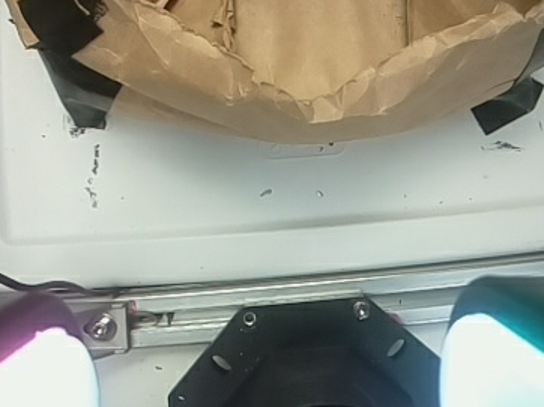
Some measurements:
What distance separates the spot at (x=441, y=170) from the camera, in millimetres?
285 millimetres
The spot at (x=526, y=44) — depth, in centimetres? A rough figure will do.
18 centimetres
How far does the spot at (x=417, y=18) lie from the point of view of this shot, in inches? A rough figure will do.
11 inches
